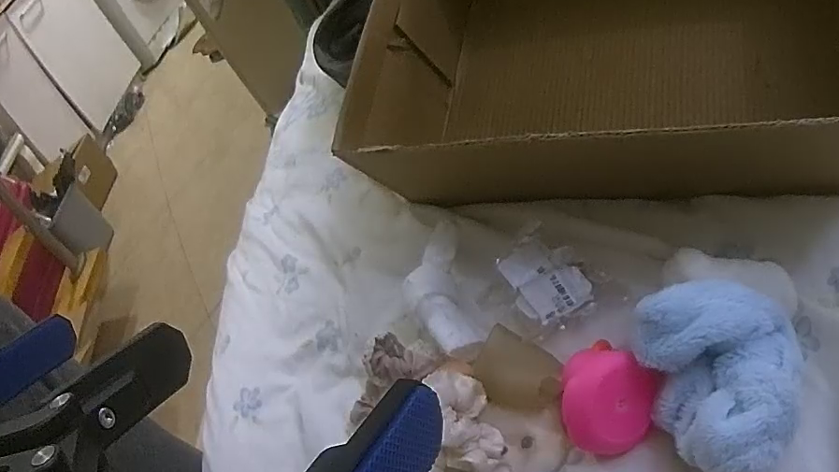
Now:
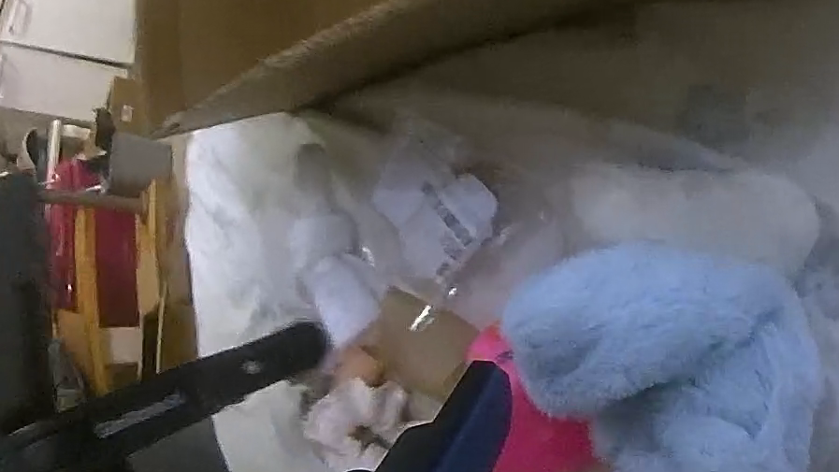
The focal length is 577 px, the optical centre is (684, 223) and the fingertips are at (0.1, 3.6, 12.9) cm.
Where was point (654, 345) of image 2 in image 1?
[729, 319]
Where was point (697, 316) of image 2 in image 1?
[751, 310]
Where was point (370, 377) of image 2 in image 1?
[470, 375]
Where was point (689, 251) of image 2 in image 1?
[745, 285]
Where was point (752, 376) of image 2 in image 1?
[774, 349]
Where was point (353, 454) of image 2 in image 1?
[451, 418]
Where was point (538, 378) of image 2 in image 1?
[656, 339]
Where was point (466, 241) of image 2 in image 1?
[569, 303]
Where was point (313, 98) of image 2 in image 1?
[438, 197]
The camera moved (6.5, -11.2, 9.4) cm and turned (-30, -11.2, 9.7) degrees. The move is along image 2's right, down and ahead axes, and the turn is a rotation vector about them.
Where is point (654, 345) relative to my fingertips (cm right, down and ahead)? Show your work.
In image 1: (729, 319)
Lens distortion: small
With the camera's turn undone = (729, 319) rotated by (30, 11.2, -9.7) degrees = (844, -16)
Disparity in y = -16 − 345 = -361 px
Pixels from centre = -16 − 223 = -239 px
Depth = (focal length × move down − pixels from centre × move ahead) ÷ disparity = (577 × (-11.2) − (-239) × 9.4) ÷ (-361) = (-6462.4 − (-2246.6)) ÷ (-361) = -4215.8 ÷ (-361) = 11.7 cm
Right of the camera = (x − centre x) × depth ÷ focal length = (654 − 684) × 11.7 ÷ 577 = -0.6 cm
Down from the camera = (y − centre y) × depth ÷ focal length = (345 − 223) × 11.7 ÷ 577 = 2.5 cm
Offset = (right, down, depth) − fingertips = (-0.6, 2.5, 11.7) − (0.1, 3.6, 12.9) = (-0.7, -1.1, -1.2) cm
Between the fingers? maybe
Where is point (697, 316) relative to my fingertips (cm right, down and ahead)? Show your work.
In image 1: (751, 310)
Lens distortion: small
With the camera's turn undone = (751, 310) rotated by (30, 11.2, -9.7) degrees = (868, -32)
Disparity in y = -32 − 316 = -348 px
Pixels from centre = -32 − 223 = -255 px
Depth = (focal length × move down − pixels from centre × move ahead) ÷ disparity = (577 × (-11.2) − (-255) × 9.4) ÷ (-348) = (-6462.4 − (-2397)) ÷ (-348) = -4065.4 ÷ (-348) = 11.7 cm
Right of the camera = (x − centre x) × depth ÷ focal length = (697 − 684) × 11.7 ÷ 577 = 0.3 cm
Down from the camera = (y − centre y) × depth ÷ focal length = (316 − 223) × 11.7 ÷ 577 = 1.9 cm
Offset = (right, down, depth) − fingertips = (0.3, 1.9, 11.7) − (0.1, 3.6, 12.9) = (0.2, -1.7, -1.2) cm
Between the fingers? no
